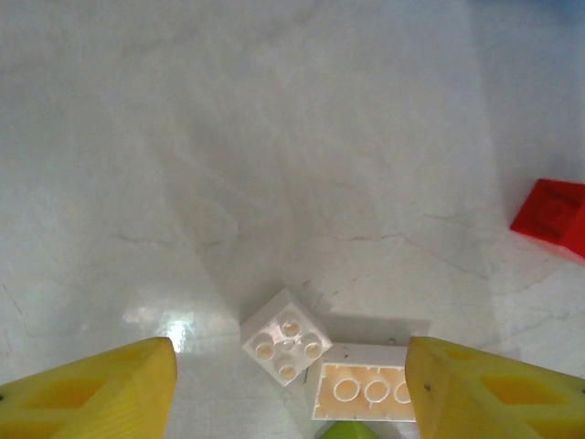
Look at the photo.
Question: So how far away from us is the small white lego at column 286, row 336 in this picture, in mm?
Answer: 162

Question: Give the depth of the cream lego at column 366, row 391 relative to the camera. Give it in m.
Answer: 0.175

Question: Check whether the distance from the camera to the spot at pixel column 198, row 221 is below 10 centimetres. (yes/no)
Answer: no

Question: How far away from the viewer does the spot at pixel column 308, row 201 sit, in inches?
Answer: 6.9

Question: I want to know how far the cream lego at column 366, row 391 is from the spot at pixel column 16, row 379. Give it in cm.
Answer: 16.9

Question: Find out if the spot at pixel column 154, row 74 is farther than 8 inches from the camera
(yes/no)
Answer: no

